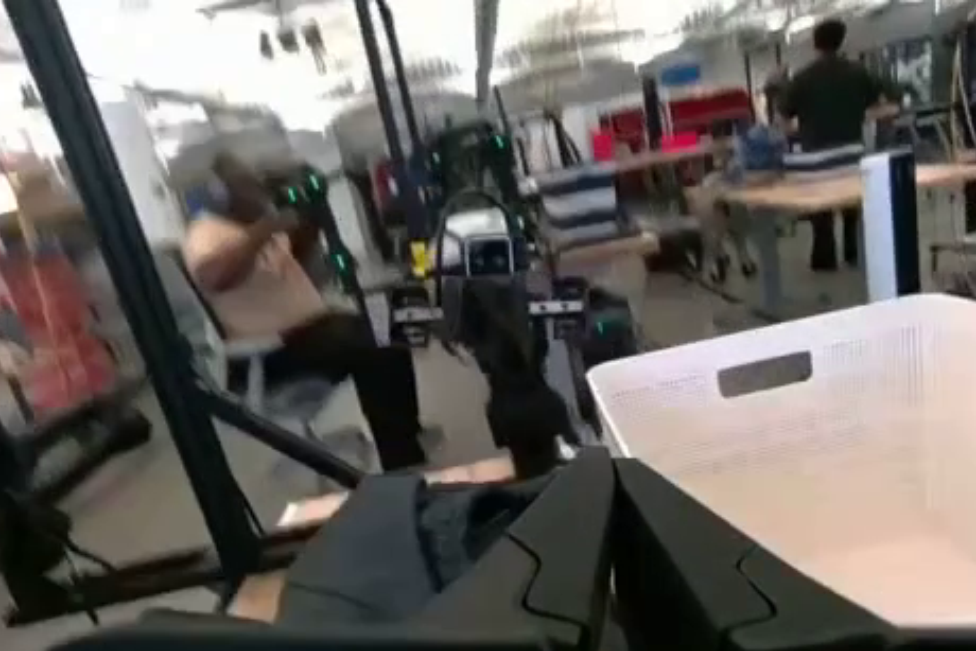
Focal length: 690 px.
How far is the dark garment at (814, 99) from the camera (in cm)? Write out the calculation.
Real size ≈ 38.0 cm
Opposite edges: (789, 87), (862, 121)
Size in pixels = √((862 - 789)² + (121 - 87)²) = 81 px
Depth = focal length × real size / size in pixels = 690 × 38.0 / 81 = 323.7 cm
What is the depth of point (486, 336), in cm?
62.9
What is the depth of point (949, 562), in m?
0.54
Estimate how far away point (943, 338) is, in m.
0.55
